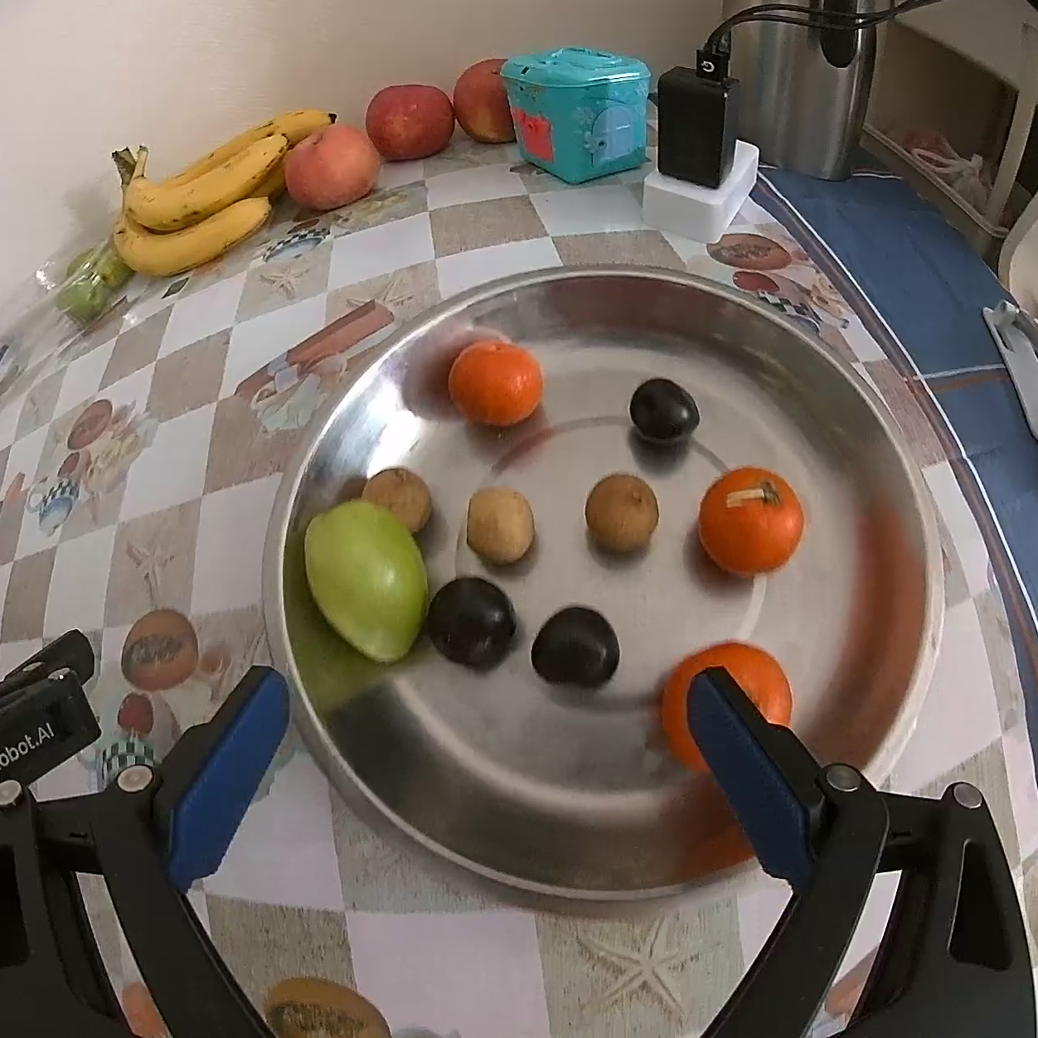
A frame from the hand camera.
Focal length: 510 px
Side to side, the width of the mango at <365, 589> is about 3.7 centimeters.
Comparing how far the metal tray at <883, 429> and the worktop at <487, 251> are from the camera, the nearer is the metal tray.
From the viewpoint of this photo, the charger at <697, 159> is 20.2 centimeters away.
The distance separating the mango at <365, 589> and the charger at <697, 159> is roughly 27.1 centimeters.
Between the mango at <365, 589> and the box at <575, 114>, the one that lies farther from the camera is the box.
